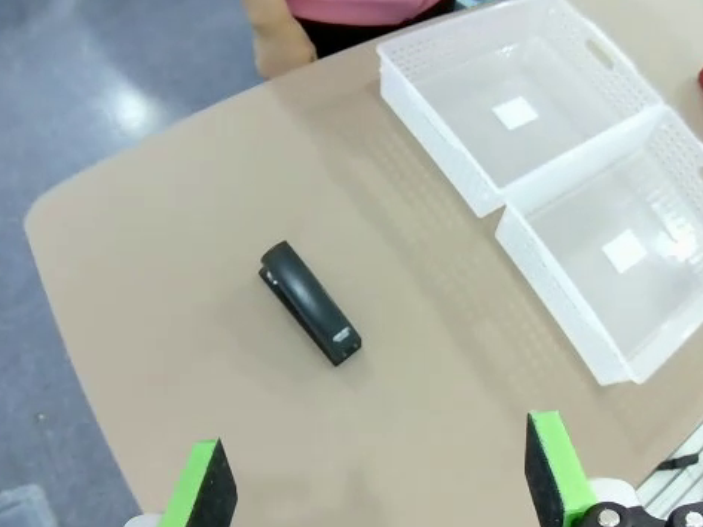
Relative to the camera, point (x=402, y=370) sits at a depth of 19 inches.
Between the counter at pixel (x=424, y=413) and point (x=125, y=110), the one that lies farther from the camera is point (x=125, y=110).
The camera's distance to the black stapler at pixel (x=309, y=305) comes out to 18 inches.
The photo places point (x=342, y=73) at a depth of 25 inches.
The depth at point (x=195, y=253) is 21 inches.
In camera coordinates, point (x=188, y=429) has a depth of 18 inches.
